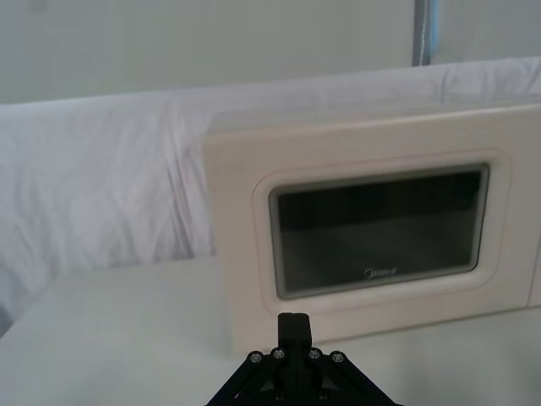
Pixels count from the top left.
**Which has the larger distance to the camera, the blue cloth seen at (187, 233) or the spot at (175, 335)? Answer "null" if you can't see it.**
null

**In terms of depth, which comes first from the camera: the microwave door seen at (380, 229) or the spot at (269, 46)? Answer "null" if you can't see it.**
The microwave door seen at (380, 229)

